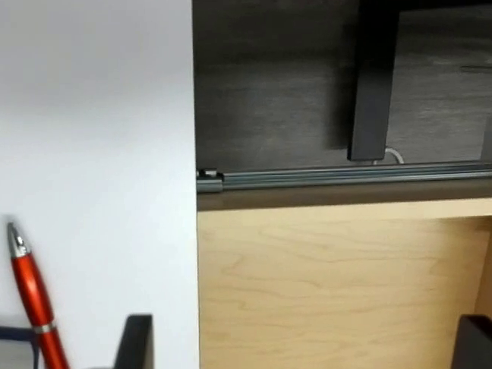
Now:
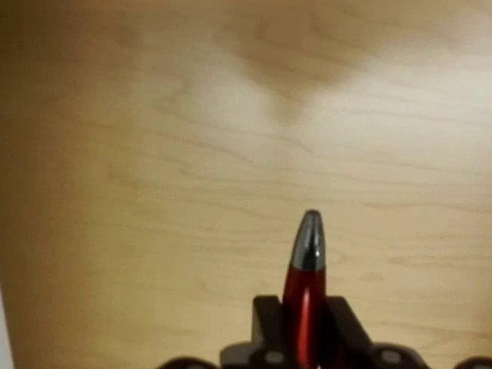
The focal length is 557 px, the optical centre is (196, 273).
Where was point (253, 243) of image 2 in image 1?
[285, 345]
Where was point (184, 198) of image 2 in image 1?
[240, 324]
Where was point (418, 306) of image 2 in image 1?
[389, 367]
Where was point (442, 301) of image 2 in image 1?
[403, 361]
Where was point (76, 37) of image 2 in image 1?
hidden
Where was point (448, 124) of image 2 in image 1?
[392, 260]
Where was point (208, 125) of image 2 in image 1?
[254, 279]
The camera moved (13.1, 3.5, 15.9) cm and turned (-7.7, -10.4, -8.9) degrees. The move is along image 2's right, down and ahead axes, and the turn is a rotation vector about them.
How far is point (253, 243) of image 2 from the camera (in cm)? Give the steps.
Same point in image 1: (285, 345)
Lens distortion: small
With the camera's turn undone = (285, 345) rotated by (7.7, 10.4, 8.9) degrees = (384, 293)
Parallax in x = 384 - 253 = 131 px
Pixels from centre = 384 - 196 = 188 px
Depth = (focal length × move right - pixels from centre × move ahead) / parallax = (557 × 13.1 - 188 × 15.9) / 131 = (7296.7 - 2989.2) / 131 = 4307.5 / 131 = 32.9 cm
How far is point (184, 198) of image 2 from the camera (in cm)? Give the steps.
Same point in image 1: (240, 324)
Lens distortion: small
With the camera's turn undone = (240, 324) rotated by (7.7, 10.4, 8.9) degrees = (341, 264)
Parallax in x = 341 - 184 = 157 px
Pixels from centre = 341 - 196 = 145 px
Depth = (focal length × move right - pixels from centre × move ahead) / parallax = (557 × 13.1 - 145 × 15.9) / 157 = (7296.7 - 2305.5) / 157 = 4991.2 / 157 = 31.8 cm
